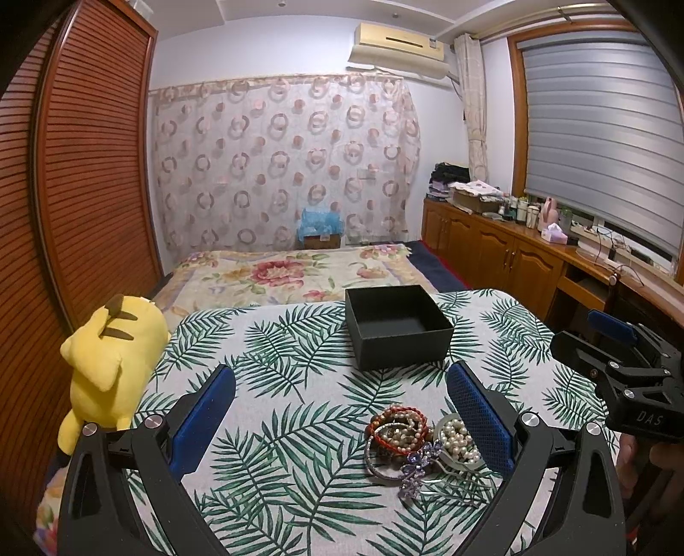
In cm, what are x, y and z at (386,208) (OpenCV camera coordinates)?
(39.1, -72.8, 221.2)

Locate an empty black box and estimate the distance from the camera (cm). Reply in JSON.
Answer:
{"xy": [396, 325], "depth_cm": 41.9}

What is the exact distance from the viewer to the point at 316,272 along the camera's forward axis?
1.300 meters

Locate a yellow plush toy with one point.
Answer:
[111,364]

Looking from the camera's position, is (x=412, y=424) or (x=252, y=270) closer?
(x=412, y=424)

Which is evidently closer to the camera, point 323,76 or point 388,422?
point 388,422

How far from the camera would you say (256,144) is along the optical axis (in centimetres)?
177.6

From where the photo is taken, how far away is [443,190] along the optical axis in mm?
2031

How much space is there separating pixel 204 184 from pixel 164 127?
66.6 cm

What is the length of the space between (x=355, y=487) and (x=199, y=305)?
94.6 centimetres

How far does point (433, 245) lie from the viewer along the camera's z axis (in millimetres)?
2248

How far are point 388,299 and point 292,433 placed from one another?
10.17 inches

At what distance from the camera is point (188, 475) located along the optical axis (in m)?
0.181

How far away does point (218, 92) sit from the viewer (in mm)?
1483

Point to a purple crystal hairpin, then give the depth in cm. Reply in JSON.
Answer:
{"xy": [417, 468], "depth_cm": 18.9}

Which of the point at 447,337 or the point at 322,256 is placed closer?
the point at 447,337

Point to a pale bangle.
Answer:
[460, 436]

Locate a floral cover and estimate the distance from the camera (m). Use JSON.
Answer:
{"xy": [291, 274], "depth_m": 1.268}

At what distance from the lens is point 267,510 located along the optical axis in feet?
0.545

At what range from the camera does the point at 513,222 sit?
154.9cm

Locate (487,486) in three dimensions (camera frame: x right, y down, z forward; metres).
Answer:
(0.142, 0.191, 0.175)

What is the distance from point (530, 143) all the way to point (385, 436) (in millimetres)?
2222
